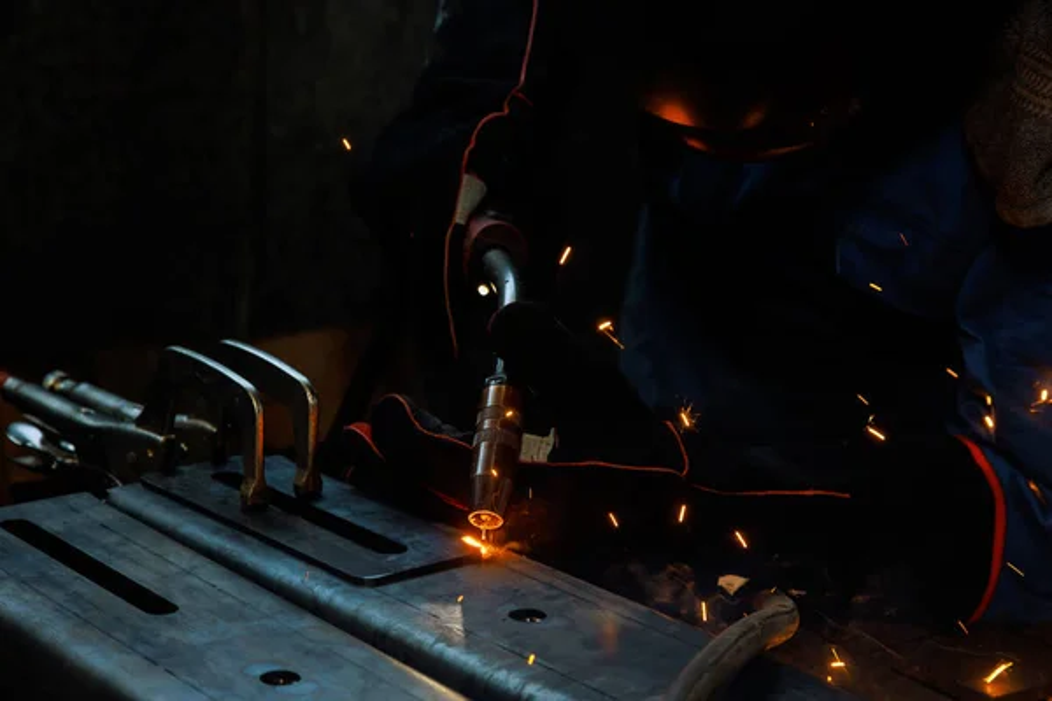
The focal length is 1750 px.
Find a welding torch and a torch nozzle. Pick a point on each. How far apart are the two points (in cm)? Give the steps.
Welding torch: pixel (500, 386), depth: about 96.2 cm
Torch nozzle: pixel (495, 453), depth: about 93.1 cm
Difference in the image plane: about 3.5 cm
Depth difference = 96.2 - 93.1 = 3.1 cm
Total distance = sqrt(difference in the image plane^2 + depth difference^2) = sqrt(3.5^2 + 3.1^2) = 4.7 cm
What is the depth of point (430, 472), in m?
1.018
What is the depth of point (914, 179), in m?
1.066
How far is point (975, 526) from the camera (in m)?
0.937
